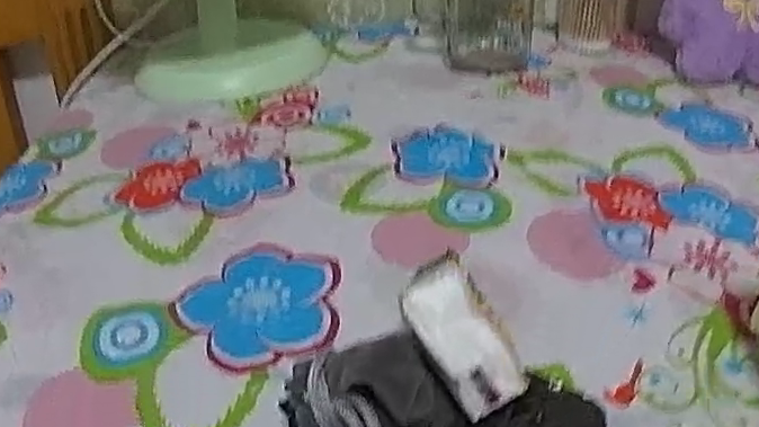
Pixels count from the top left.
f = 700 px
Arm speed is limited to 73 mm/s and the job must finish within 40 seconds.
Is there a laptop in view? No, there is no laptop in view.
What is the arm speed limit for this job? The arm speed limit is 73 mm/s.
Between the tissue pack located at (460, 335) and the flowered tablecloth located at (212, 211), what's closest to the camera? The tissue pack is in front.
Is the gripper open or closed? It can't be told from this photo, because no gripper fingers are clearly visible.
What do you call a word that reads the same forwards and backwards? A palindrome
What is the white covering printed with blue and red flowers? A tablecloth
